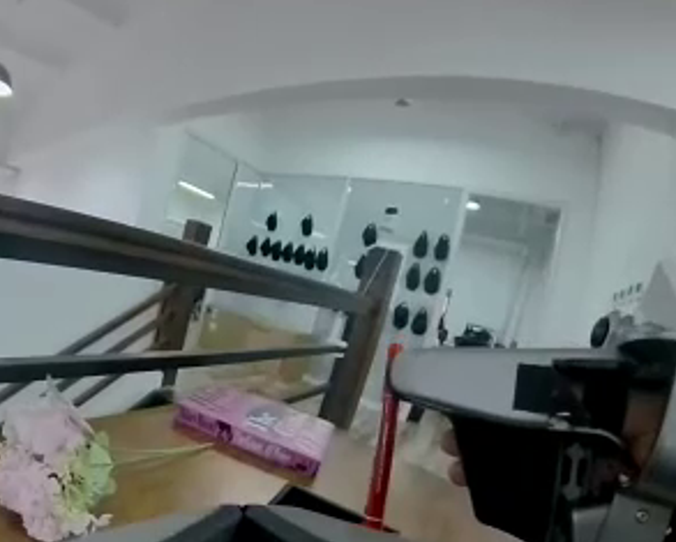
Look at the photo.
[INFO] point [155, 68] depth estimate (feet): 8.9
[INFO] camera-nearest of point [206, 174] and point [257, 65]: point [257, 65]
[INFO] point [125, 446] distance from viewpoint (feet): 1.1
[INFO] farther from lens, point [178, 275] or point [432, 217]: point [432, 217]
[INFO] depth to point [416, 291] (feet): 12.1
